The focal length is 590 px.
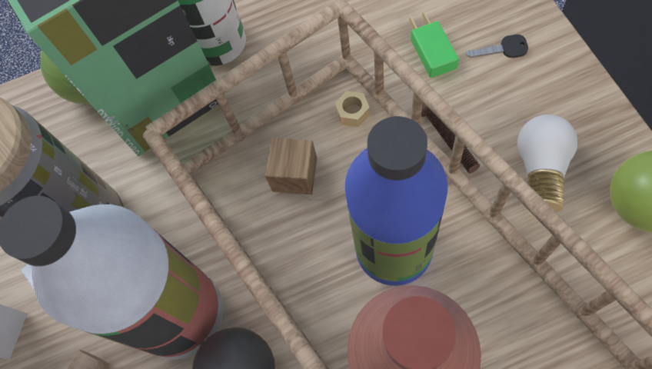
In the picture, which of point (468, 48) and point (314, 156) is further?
point (468, 48)

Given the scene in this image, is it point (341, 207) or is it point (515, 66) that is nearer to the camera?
point (341, 207)

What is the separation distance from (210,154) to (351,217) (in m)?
0.182

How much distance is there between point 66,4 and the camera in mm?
360

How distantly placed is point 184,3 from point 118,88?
8.5 cm

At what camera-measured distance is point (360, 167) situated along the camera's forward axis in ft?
1.073

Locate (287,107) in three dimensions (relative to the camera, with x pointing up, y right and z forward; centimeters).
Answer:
(6.7, -3.3, 51.0)

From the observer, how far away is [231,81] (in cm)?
43.6

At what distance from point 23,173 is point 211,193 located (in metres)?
0.160

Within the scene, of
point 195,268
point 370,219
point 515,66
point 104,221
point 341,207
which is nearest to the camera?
point 104,221

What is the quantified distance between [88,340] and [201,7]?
0.897 ft

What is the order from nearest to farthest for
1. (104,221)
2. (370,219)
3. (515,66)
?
(104,221) < (370,219) < (515,66)

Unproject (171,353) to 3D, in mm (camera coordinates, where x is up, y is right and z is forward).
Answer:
(-118, -109, 415)

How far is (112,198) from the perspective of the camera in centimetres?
46.9

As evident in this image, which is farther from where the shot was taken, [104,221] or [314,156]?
[314,156]

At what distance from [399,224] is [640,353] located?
0.221 m

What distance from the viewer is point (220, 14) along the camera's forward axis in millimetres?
484

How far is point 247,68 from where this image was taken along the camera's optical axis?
0.438 m

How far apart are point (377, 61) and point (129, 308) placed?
10.14 inches

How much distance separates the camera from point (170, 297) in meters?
0.348

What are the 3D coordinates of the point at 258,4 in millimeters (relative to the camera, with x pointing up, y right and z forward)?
(173, -64, 566)

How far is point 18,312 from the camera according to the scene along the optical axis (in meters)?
0.456

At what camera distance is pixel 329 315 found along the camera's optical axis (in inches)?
17.49
